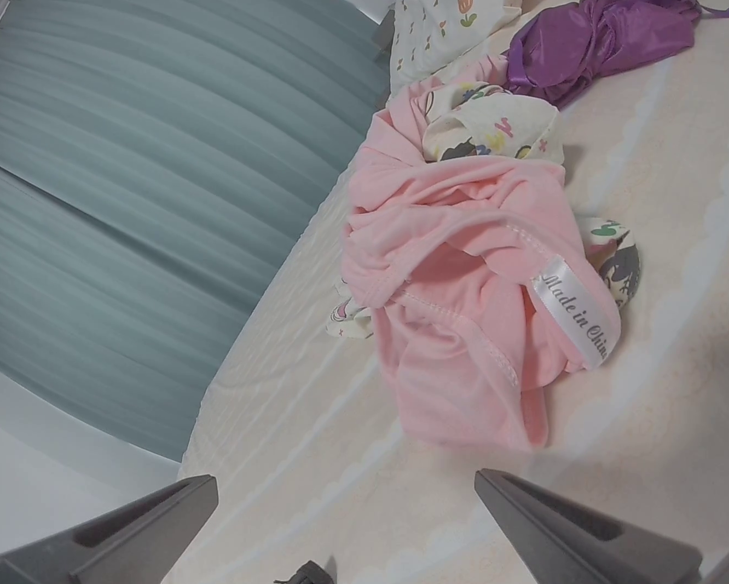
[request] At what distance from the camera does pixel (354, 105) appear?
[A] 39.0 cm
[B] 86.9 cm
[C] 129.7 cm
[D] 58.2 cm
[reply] C
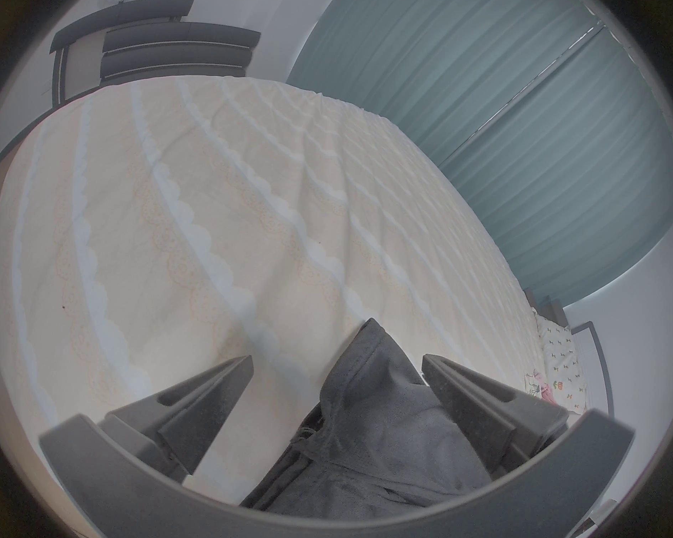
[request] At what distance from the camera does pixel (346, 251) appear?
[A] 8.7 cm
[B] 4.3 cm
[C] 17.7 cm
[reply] C
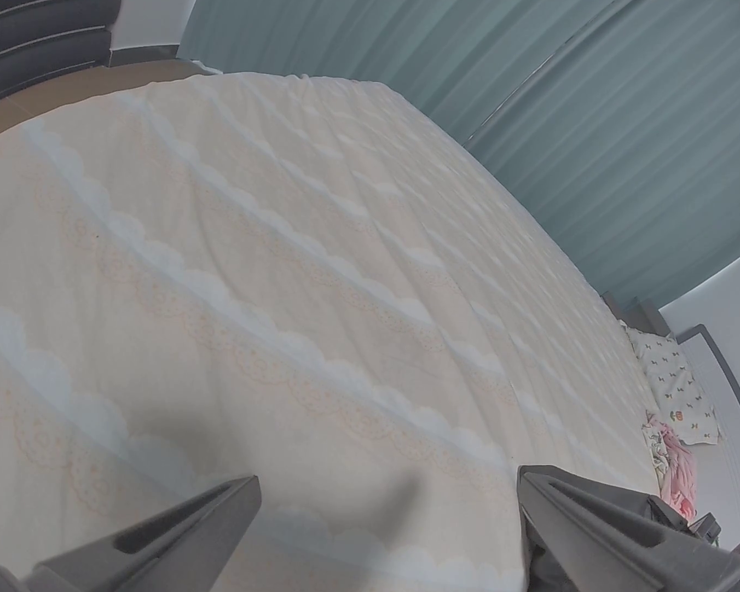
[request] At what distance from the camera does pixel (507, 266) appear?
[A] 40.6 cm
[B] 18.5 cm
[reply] A
